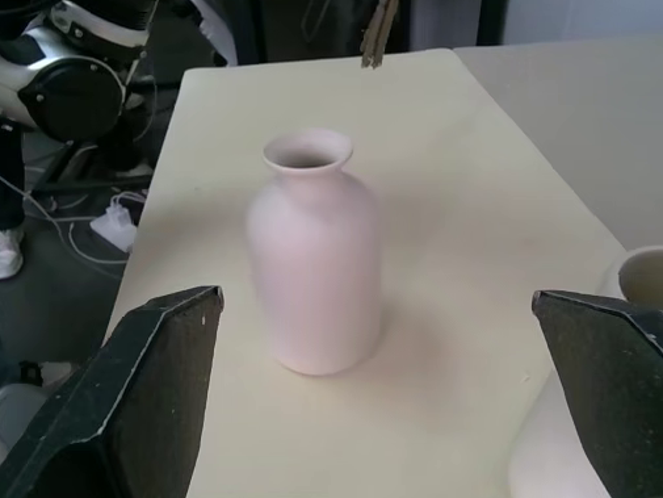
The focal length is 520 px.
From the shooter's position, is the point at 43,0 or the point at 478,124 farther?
the point at 478,124

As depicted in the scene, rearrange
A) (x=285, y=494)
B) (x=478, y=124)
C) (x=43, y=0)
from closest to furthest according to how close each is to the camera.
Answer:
(x=285, y=494) → (x=43, y=0) → (x=478, y=124)

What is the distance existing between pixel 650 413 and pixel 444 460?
0.220 meters

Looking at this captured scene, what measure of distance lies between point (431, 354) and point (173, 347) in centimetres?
26.9

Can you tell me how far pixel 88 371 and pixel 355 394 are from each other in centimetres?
25.4

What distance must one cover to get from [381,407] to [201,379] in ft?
0.727

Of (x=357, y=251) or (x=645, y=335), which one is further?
(x=357, y=251)

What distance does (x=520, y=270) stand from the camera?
38.7cm

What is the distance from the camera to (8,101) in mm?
344

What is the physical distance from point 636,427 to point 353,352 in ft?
0.804

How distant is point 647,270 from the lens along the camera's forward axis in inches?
7.61

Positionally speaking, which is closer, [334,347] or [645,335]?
[645,335]

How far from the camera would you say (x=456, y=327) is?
0.343 m

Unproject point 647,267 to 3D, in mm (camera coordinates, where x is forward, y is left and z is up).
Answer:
(193, -119, -7)

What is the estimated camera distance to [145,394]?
0.066 metres

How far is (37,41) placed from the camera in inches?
13.76

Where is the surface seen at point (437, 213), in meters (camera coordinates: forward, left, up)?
(0.445, -0.091, 0.030)

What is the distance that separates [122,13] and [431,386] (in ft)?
1.070

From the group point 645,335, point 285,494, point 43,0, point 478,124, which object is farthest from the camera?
point 478,124

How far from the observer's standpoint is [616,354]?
0.252 ft

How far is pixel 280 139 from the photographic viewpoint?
0.271 meters

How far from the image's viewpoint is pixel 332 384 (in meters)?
0.311

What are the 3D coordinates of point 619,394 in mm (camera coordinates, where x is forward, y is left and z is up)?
(76, -43, -22)
